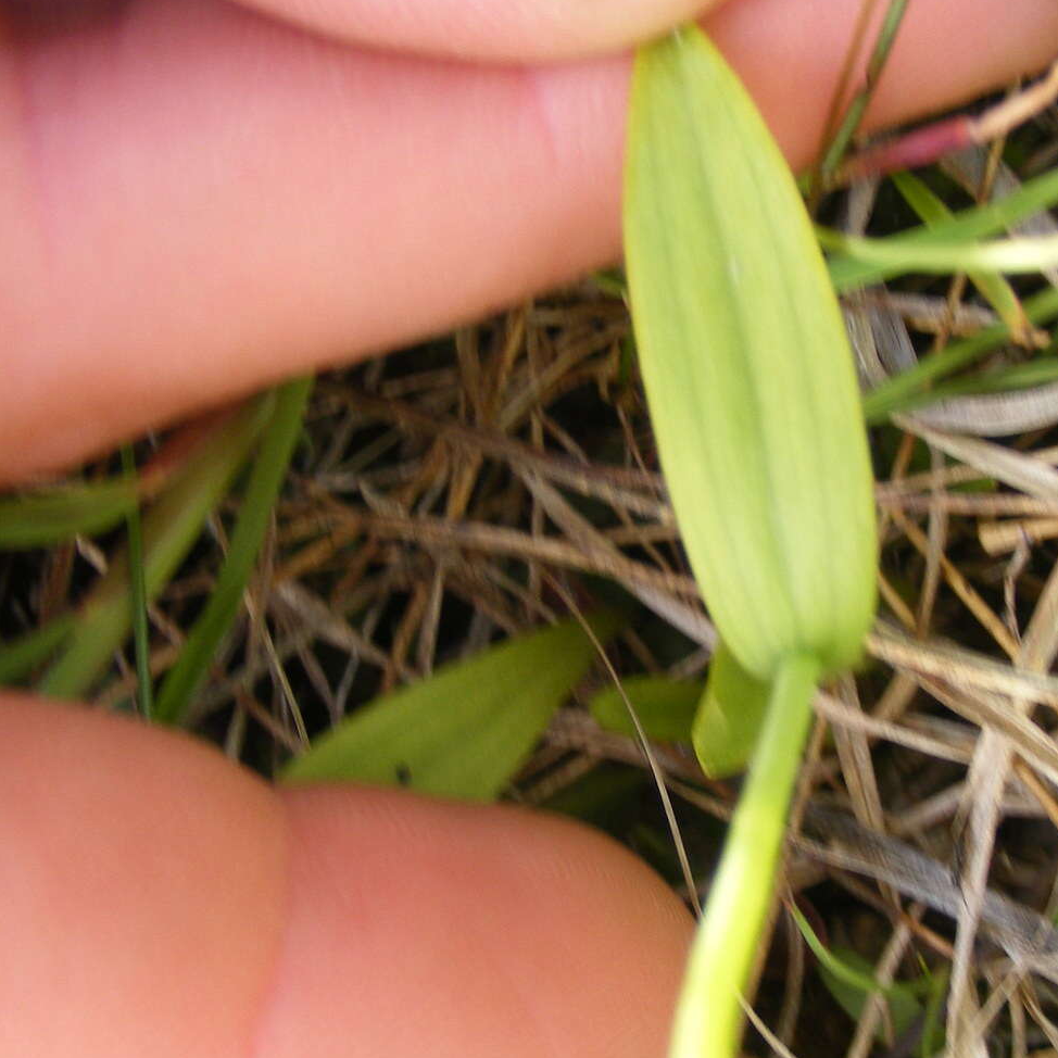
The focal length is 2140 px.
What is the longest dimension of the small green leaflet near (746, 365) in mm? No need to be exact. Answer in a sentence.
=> It's about 28 mm long.
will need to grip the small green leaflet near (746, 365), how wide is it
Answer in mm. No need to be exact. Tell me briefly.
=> Around 9 mm across.
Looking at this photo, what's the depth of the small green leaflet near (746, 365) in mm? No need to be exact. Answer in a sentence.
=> I'd say 92 mm.
